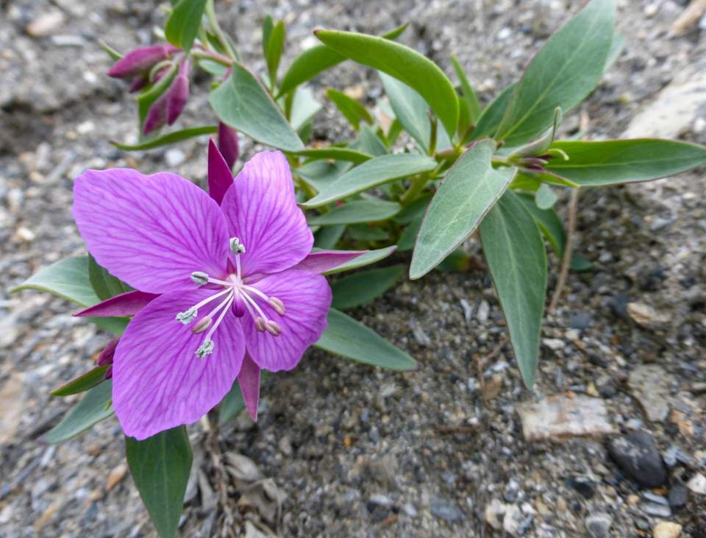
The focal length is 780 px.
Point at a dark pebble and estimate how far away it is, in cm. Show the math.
Location: (638, 458)
Endpoints: (616, 436), (663, 483)
Apparent size = sqrt((663 - 616)^2 + (483 - 436)^2) = 66 px
Physical size: about 1.3 cm
Depth = focal length * physical size / apparent size = 780 * 1.3 / 66 = 15.4 cm
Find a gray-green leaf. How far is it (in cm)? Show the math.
Location: (517, 276)
Endpoints: (505, 192), (530, 386)
Apparent size = sqrt((530 - 505)^2 + (386 - 192)^2) = 196 px
Physical size: about 3.8 cm
Depth = focal length * physical size / apparent size = 780 * 3.8 / 196 = 15.1 cm
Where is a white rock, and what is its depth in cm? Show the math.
Location: (564, 418)
Endpoints: (521, 420), (607, 416)
Apparent size = sqrt((607 - 521)^2 + (420 - 416)^2) = 86 px
Physical size: about 1.8 cm
Depth = focal length * physical size / apparent size = 780 * 1.8 / 86 = 16.3 cm
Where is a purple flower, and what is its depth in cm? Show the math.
Location: (204, 283)
Endpoints: (188, 422), (212, 144)
Apparent size = sqrt((212 - 188)^2 + (422 - 144)^2) = 279 px
Physical size: about 4.6 cm
Depth = focal length * physical size / apparent size = 780 * 4.6 / 279 = 12.9 cm
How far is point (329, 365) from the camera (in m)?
0.179
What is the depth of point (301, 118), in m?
0.198
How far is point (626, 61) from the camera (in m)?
0.202
